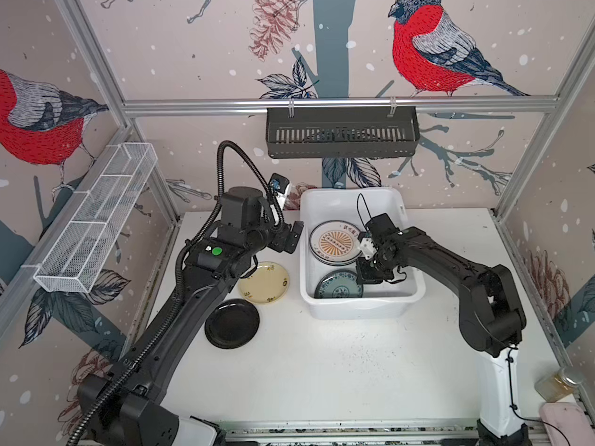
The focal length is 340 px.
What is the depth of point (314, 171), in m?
1.150
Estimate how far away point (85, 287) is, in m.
0.657
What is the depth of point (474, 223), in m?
1.211
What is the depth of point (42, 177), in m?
0.705
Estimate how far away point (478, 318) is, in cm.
55.7
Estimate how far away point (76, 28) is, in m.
0.782
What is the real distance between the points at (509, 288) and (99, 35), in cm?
105.5
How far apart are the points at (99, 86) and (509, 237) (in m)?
1.341
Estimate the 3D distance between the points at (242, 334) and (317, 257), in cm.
32.1
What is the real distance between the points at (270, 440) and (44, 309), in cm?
56.0
